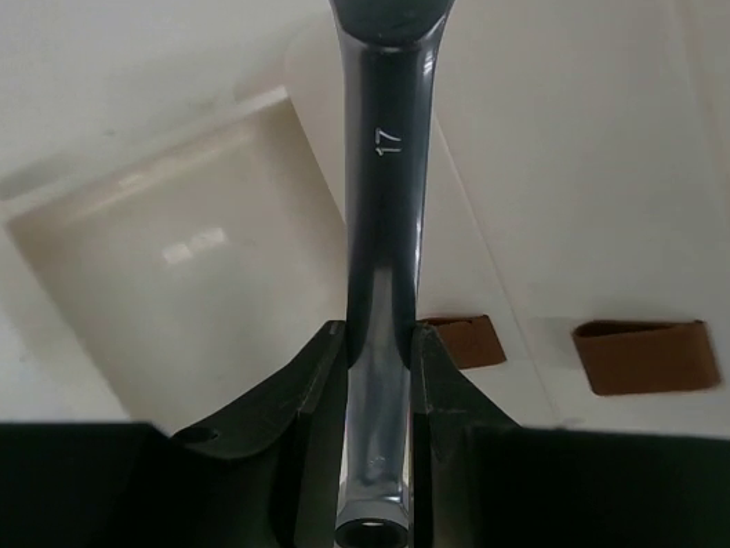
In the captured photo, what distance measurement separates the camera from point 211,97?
0.285 m

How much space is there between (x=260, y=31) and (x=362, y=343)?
23.4 centimetres

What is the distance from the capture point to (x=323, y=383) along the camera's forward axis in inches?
3.90

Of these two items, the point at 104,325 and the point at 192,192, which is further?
the point at 192,192

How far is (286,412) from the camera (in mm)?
86

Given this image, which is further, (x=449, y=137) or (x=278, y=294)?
(x=278, y=294)

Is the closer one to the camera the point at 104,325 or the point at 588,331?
the point at 588,331

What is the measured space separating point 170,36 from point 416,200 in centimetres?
21.6

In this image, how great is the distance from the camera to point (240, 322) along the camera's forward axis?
0.288 meters

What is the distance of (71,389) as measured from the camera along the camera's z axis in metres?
0.242

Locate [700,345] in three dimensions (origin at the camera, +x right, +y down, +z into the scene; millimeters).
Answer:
(88, 19, 136)

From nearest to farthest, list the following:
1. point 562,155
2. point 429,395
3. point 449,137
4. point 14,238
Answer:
point 429,395
point 562,155
point 449,137
point 14,238

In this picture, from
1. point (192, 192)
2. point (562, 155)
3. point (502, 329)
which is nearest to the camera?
point (562, 155)

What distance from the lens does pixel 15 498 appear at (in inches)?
1.26

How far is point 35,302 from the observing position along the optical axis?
23.7 cm

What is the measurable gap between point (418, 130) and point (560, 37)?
5.0 cm

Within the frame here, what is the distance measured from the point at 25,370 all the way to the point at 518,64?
226mm

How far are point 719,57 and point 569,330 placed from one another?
9.0 centimetres

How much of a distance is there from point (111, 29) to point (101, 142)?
0.055 meters

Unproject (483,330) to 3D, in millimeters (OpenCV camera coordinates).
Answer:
(45, 21, 201)

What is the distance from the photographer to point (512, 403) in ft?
0.695

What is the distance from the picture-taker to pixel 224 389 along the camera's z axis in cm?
28.1

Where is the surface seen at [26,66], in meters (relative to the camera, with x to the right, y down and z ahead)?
(-0.145, -0.089, 0.239)
